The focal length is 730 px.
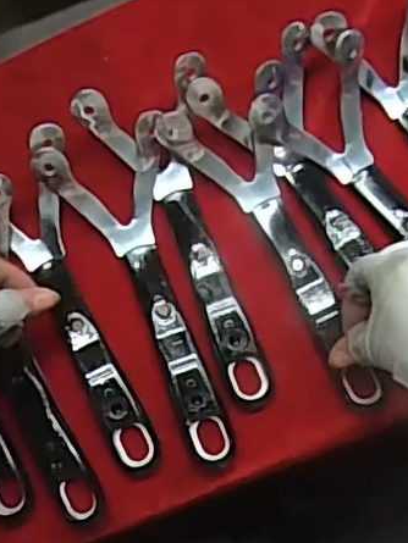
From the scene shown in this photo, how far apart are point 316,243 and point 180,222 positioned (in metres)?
0.090

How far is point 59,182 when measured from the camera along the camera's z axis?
0.484 m

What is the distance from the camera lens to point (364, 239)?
476mm

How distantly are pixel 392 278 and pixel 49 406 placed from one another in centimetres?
22.0

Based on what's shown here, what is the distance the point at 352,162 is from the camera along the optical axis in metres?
0.495

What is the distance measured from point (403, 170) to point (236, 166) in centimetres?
11.0

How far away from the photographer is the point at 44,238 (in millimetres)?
480

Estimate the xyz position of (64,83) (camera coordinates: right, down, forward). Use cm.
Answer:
(-9.6, -12.7, 51.3)

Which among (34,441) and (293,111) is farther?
(293,111)

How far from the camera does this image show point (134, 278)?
1.564 feet

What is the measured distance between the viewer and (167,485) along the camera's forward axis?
452 millimetres

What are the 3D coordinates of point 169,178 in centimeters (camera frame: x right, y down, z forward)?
(-2.4, -6.1, 49.5)

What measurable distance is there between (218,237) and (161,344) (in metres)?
0.080

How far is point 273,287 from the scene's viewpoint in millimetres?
470

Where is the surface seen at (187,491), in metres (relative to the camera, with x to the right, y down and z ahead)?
(-0.010, 0.141, 0.455)

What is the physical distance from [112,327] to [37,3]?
0.827 ft

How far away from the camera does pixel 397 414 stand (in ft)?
1.522

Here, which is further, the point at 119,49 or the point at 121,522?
the point at 119,49

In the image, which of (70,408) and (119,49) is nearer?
(70,408)

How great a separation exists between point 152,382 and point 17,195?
154mm

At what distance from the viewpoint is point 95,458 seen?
44.2cm
